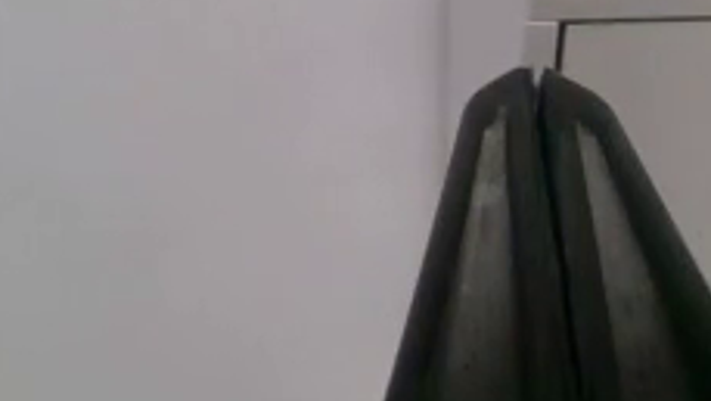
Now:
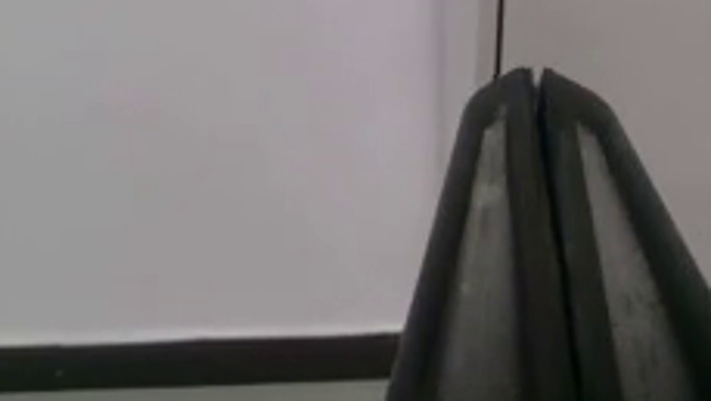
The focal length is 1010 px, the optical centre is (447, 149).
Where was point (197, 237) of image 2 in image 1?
[159, 390]
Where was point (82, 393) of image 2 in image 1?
out of view
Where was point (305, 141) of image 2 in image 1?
[283, 291]
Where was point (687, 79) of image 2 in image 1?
out of view
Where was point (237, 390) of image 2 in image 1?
out of view
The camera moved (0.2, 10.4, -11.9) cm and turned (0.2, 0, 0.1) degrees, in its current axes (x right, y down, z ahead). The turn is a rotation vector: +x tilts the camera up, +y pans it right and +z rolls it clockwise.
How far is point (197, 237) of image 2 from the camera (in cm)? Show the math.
In image 1: (159, 390)
Lens distortion: small
Corrected for the turn = (159, 390) rotated by (-0.2, 0, -0.1) degrees = (159, 394)
Shift in y = 394 − 237 = 157 px
Pixels from centre = 394 − 149 = 245 px
Depth = (focal length × move down − pixels from centre × move ahead) ÷ shift = (1010 × 10.4 − 245 × (-11.9)) ÷ 157 = (10504 − (-2915.5)) ÷ 157 = 13419.5 ÷ 157 = 85.5 cm
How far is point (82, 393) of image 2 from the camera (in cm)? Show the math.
In image 1: out of view, so can't triangulate
Estimated depth ≈ 95.6 cm
